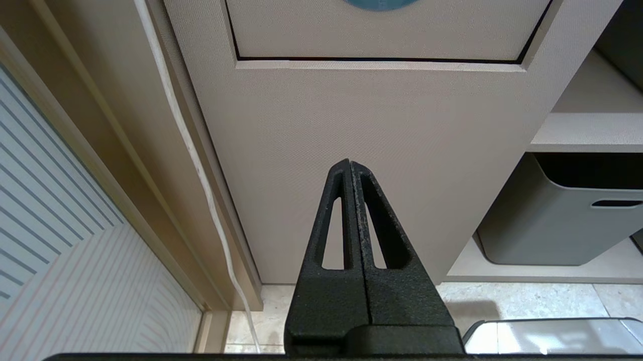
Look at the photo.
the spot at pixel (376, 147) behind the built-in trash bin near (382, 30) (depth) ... 10.2 cm
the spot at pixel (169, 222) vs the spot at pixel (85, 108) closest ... the spot at pixel (85, 108)
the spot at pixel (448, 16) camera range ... 30.1 cm
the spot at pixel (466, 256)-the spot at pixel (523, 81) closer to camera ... the spot at pixel (523, 81)
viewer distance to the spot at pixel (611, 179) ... 64.1 cm
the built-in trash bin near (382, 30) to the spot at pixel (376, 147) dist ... 14.5 cm
